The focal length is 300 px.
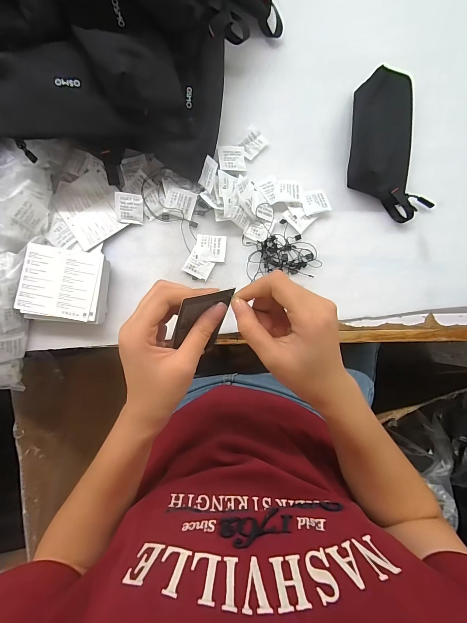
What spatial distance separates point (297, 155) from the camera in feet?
1.474

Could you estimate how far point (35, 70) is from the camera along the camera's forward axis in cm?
32.6

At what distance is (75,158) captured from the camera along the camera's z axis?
17.41 inches

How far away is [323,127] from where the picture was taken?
0.447m

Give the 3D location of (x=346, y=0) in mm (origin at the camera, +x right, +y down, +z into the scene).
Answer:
(180, -496, 473)

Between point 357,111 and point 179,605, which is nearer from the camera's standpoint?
point 179,605

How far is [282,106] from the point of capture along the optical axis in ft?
1.489

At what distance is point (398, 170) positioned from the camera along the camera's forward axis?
0.426 metres

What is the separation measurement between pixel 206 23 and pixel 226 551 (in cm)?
56.4

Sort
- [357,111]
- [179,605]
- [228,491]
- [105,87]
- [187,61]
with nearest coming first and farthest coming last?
[179,605], [228,491], [105,87], [187,61], [357,111]

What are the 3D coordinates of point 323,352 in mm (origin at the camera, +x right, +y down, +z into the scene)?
(66, 30, 219)

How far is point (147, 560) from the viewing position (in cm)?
20.4

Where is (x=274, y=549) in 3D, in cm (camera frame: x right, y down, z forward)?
(2.8, 16.7, 20.8)

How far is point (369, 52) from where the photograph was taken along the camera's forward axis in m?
0.451

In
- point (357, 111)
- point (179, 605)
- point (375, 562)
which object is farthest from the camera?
point (357, 111)

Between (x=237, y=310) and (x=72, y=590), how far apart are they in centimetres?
22.9

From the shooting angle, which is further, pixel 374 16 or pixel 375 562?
pixel 374 16

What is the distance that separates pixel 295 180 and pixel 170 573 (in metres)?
0.467

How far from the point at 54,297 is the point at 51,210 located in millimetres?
137

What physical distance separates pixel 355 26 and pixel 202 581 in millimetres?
706

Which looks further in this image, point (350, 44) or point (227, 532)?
point (350, 44)

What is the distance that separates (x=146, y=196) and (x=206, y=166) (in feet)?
0.318

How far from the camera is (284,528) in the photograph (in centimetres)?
22.2
